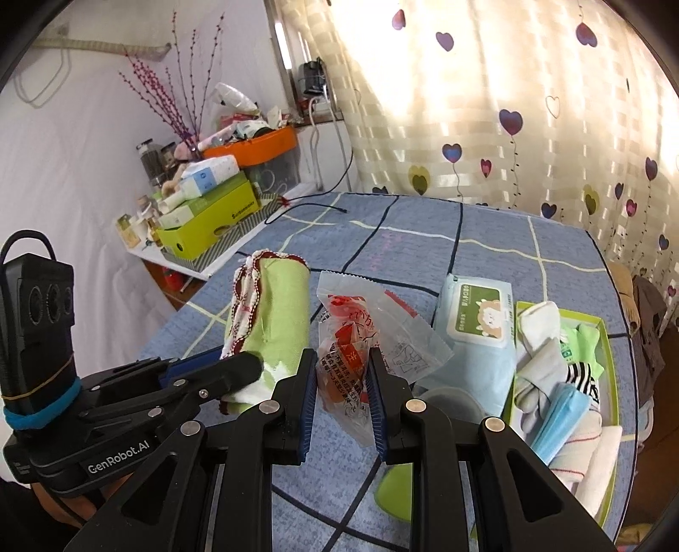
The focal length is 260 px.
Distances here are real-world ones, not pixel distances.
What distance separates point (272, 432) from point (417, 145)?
63.0 cm

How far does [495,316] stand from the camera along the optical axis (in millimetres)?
231

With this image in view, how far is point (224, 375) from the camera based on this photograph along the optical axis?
0.405ft

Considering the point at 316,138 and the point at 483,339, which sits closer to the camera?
the point at 483,339

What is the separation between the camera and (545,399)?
0.177 m

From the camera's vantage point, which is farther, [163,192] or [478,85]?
[163,192]

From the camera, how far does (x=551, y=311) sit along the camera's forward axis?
23.4 cm

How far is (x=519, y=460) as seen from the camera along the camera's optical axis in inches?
1.90

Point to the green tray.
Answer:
(606, 354)

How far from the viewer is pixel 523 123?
393 mm

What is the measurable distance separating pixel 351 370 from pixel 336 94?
0.632 meters

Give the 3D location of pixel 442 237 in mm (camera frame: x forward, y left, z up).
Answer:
(458, -196, 97)

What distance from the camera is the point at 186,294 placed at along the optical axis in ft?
3.167

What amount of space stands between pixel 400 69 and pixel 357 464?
70.2cm

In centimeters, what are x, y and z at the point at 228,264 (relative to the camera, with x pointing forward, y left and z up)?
(52.1, 23.4, 5.2)

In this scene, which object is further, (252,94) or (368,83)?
(252,94)

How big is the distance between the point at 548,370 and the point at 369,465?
20.3 centimetres

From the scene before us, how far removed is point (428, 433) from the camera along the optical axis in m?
0.063
